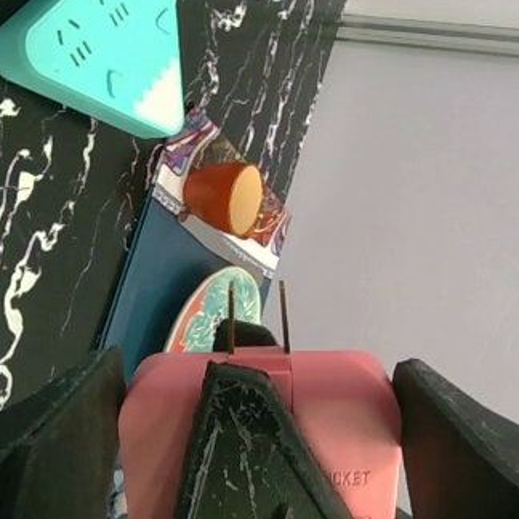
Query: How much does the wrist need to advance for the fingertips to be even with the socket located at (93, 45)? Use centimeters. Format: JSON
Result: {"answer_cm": 26}
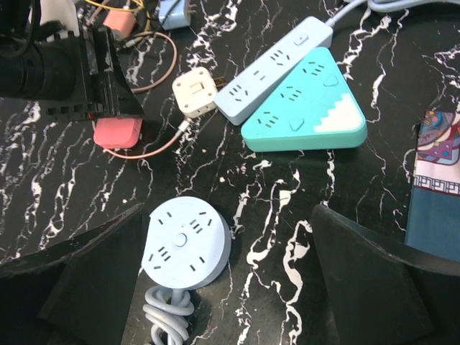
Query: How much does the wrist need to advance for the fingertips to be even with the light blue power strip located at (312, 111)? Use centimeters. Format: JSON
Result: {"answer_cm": 17}
